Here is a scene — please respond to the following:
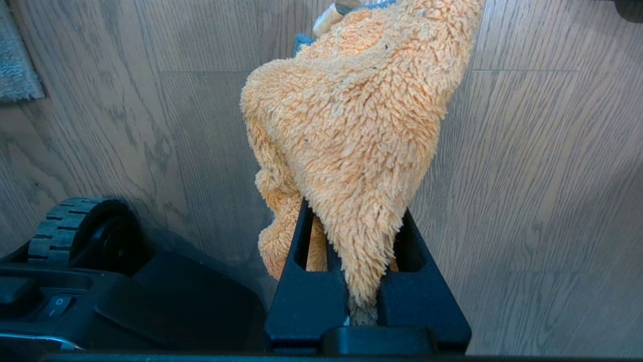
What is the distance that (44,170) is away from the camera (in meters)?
0.472

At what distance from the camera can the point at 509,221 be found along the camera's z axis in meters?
0.483

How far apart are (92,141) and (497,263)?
2.096 ft

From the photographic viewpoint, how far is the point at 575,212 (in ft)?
1.545

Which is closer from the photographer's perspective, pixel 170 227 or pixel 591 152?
pixel 591 152

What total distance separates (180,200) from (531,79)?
503 millimetres

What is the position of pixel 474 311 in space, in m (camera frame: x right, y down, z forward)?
(0.274, 0.236, 0.569)

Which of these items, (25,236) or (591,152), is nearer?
(591,152)

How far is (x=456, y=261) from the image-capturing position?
51.9 centimetres

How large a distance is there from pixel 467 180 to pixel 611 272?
0.313 m

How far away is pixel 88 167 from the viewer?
1.534ft

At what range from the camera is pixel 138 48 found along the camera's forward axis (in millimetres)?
391

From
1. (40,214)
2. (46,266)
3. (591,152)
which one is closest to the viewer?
(46,266)

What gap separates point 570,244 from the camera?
496 mm

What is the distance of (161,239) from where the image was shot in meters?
0.521

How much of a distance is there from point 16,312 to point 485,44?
559 millimetres

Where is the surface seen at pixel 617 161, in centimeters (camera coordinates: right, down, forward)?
(40.3, -2.4, 43.3)
